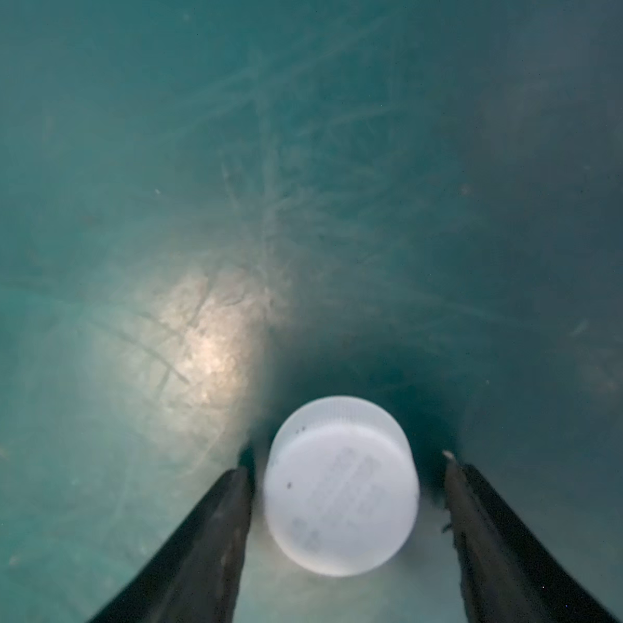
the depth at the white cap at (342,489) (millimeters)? 78
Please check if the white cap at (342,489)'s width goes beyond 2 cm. yep
